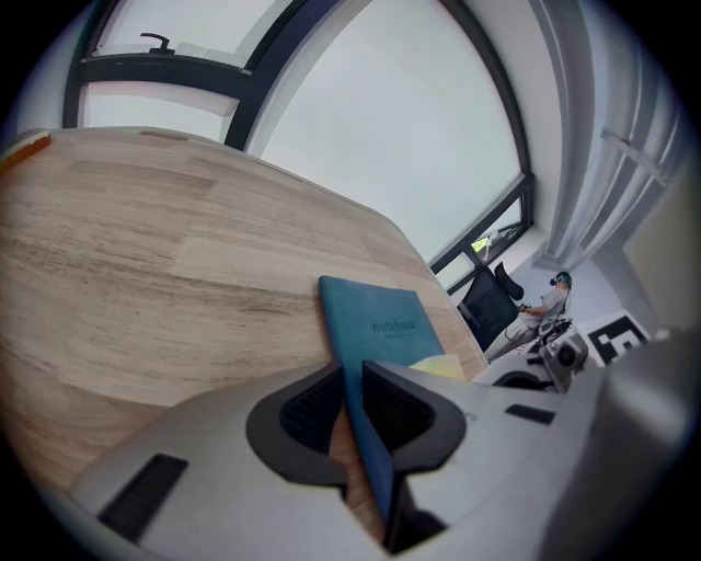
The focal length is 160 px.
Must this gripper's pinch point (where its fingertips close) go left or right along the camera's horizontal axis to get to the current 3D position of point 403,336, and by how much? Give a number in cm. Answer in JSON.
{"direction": "right", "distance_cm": 4.6}

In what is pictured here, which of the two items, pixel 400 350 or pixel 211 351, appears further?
pixel 400 350

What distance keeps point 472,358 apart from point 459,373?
0.730 feet

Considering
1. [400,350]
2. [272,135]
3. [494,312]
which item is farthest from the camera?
[494,312]

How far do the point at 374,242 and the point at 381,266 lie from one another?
0.232ft

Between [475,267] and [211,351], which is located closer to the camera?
[211,351]

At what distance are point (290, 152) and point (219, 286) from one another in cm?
74.8

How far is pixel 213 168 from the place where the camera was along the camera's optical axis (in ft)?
0.560

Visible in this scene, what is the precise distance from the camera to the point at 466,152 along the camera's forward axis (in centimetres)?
71.4

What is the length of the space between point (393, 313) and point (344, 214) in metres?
0.234

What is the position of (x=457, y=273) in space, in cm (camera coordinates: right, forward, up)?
(124.5, 171.2, 8.2)

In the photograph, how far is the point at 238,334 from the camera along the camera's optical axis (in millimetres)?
85

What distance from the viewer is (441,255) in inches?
54.96

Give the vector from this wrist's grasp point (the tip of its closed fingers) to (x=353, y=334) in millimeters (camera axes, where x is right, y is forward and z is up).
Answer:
(-5, 24, 8)

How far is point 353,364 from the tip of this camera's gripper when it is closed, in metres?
0.017

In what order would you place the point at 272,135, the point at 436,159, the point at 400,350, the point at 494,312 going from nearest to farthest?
the point at 400,350, the point at 272,135, the point at 436,159, the point at 494,312

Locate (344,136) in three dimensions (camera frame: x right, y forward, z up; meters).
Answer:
(-0.021, 0.578, 0.619)

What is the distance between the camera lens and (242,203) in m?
0.162

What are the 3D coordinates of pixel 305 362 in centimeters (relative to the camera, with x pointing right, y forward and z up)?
(-2.9, 9.9, -5.3)

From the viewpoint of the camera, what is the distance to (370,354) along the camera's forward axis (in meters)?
0.131

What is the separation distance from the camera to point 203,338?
71 millimetres

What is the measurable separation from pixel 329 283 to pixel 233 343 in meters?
0.087

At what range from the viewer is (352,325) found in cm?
13.2

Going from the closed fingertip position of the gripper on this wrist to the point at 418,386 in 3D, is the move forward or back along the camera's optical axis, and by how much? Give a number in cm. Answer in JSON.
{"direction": "back", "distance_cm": 4.6}

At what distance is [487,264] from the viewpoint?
1723mm

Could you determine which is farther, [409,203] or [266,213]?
[409,203]

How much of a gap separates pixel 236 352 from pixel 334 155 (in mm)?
819
